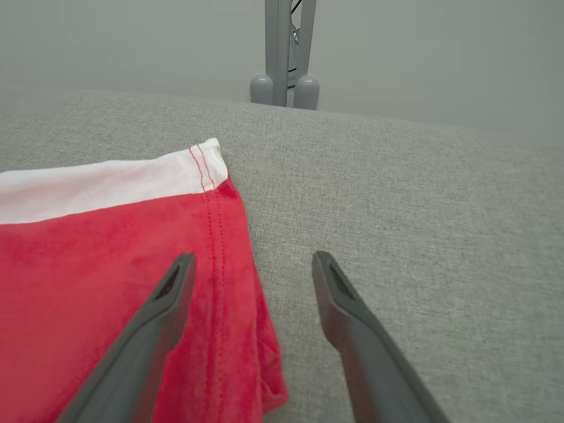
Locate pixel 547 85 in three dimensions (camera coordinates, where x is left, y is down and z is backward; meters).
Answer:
(-0.363, -0.172, -0.433)

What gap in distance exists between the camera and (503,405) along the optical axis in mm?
102

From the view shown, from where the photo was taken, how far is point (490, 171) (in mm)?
185

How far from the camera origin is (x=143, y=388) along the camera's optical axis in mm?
57

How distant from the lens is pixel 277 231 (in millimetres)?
143

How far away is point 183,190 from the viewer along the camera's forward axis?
0.488 feet

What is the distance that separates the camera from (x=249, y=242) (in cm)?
13.1

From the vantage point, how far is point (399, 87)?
0.473 meters

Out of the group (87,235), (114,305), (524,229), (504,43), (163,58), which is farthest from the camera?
(163,58)

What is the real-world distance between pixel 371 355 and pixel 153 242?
0.101 meters

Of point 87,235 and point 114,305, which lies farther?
point 87,235

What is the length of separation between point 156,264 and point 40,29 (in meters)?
0.593

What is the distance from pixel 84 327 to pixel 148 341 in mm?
58

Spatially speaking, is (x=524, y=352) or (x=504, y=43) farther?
(x=504, y=43)

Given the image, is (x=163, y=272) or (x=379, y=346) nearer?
(x=379, y=346)

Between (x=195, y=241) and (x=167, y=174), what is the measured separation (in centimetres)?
4.8

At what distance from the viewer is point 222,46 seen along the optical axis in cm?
45.2

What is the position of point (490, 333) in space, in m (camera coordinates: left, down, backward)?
(-0.083, 0.049, -0.119)

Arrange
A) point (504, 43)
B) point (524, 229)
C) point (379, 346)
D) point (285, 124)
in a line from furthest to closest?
point (504, 43) → point (285, 124) → point (524, 229) → point (379, 346)

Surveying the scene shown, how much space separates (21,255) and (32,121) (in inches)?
5.39

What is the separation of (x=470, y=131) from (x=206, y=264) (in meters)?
0.201

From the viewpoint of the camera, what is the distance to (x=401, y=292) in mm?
127

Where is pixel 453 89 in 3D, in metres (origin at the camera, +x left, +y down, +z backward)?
(-0.250, -0.179, -0.462)
